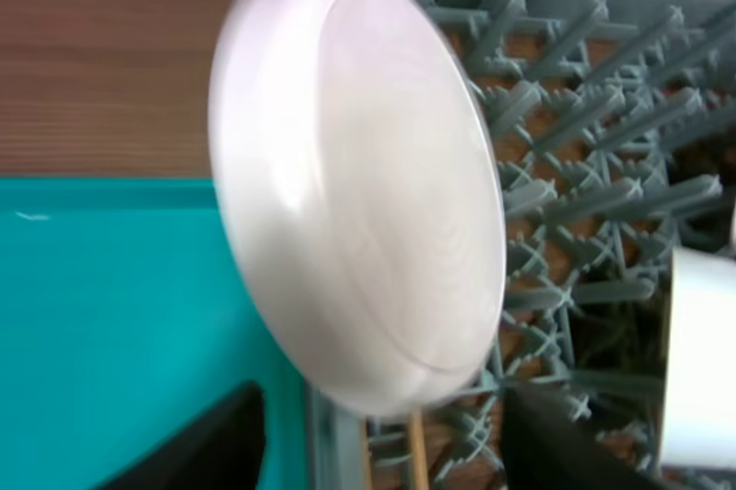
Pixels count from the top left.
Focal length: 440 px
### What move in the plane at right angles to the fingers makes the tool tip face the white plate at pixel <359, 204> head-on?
Needs 6 millimetres left and 30 millimetres up to point at the white plate at pixel <359, 204>.

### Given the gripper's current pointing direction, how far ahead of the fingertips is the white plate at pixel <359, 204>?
The white plate at pixel <359, 204>: 42 millimetres.

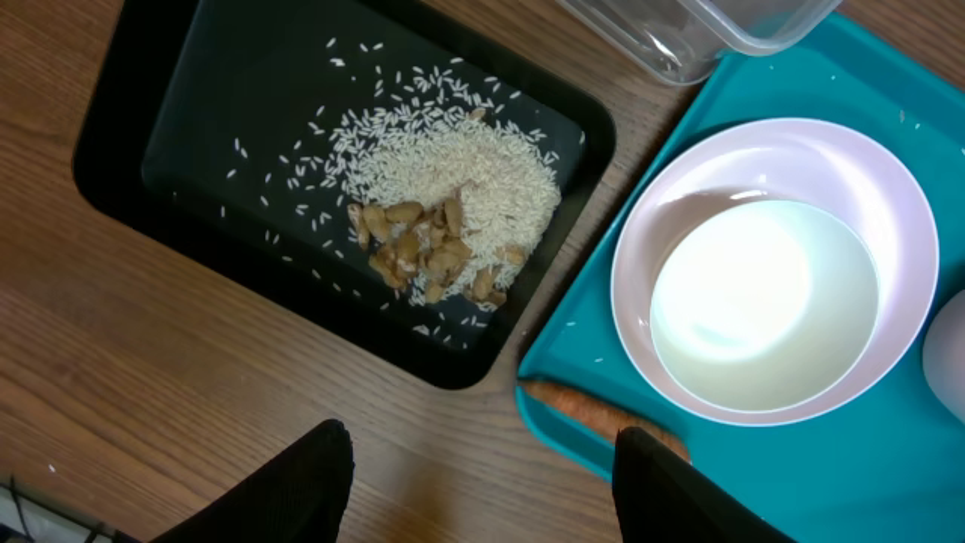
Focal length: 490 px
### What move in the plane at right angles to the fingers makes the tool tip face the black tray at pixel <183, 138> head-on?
Needs 194 millimetres left and 13 millimetres up to point at the black tray at pixel <183, 138>.

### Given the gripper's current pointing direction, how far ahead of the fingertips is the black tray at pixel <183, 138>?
The black tray at pixel <183, 138>: 248 millimetres.

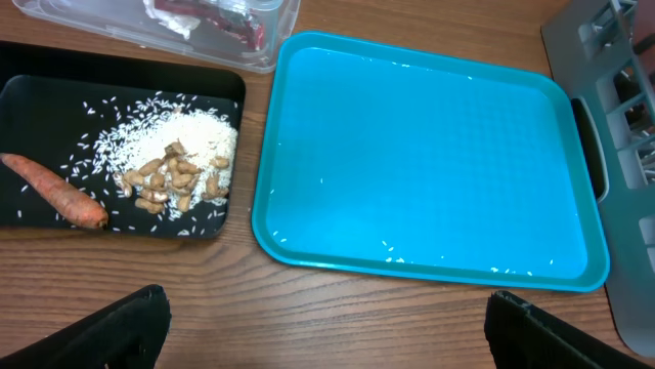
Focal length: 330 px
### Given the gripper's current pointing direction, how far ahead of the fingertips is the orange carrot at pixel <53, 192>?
The orange carrot at pixel <53, 192>: 197 millimetres.

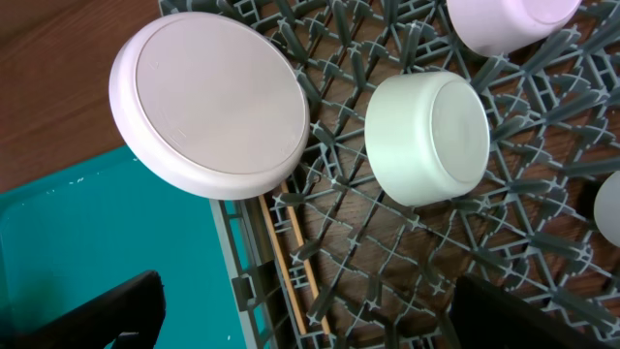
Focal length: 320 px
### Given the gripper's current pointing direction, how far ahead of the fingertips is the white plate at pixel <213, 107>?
The white plate: 192 millimetres.

